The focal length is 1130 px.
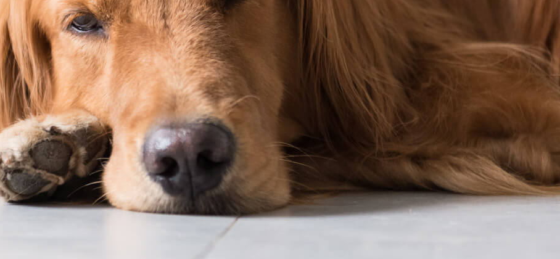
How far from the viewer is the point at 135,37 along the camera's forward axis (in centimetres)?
157

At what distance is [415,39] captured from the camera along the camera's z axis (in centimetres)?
190

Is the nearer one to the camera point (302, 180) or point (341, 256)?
point (341, 256)

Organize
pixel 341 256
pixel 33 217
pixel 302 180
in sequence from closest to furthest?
pixel 341 256, pixel 33 217, pixel 302 180

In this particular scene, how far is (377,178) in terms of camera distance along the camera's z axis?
173cm

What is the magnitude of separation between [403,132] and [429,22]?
23 cm

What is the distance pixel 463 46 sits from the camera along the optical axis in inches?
74.3

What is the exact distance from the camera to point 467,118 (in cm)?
178

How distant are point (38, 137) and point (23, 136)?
0.03 m

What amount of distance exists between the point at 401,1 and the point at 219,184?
0.62 metres

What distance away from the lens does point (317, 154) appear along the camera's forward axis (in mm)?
1822

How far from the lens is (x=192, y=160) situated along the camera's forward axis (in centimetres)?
142

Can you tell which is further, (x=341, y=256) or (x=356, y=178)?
(x=356, y=178)

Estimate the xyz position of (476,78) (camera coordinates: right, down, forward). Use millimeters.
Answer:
(313, -83, 1826)

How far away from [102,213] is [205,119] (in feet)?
0.60

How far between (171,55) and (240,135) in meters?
0.16

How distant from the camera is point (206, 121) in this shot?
55.5 inches

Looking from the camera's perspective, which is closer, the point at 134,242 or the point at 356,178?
the point at 134,242

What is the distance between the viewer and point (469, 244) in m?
1.24

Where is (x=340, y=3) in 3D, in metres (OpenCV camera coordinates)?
(0.09, -0.20, 1.79)

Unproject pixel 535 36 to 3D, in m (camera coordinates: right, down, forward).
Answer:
(0.44, -0.16, 1.97)

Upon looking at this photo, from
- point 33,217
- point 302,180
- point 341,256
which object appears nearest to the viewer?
point 341,256

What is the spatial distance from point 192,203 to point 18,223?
222 millimetres
